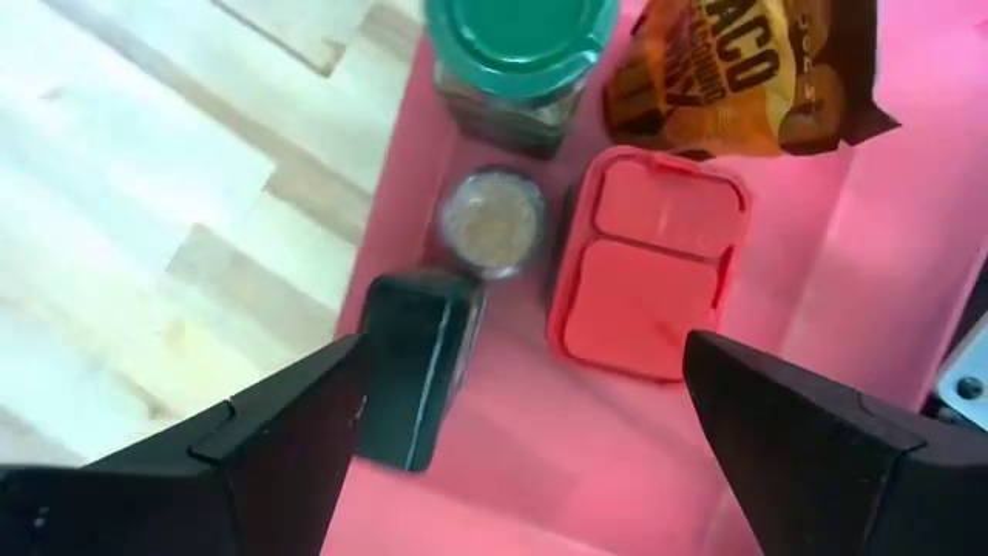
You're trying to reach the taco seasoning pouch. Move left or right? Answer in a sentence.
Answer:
The taco seasoning pouch is positioned to the gripper's right.
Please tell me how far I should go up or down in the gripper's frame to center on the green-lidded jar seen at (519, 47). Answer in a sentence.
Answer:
In the tool frame, the up-or-down offset from the tool line to the green-lidded jar seen at (519, 47) is 6.4cm up.
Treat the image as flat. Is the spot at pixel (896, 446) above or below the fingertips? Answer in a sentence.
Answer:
In the image, the spot at pixel (896, 446) is below the fingertips.
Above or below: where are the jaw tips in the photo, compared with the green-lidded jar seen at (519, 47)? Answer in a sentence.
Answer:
In the photo, the jaw tips are below the green-lidded jar seen at (519, 47).
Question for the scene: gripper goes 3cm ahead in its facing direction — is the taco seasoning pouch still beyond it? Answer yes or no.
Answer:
Yes
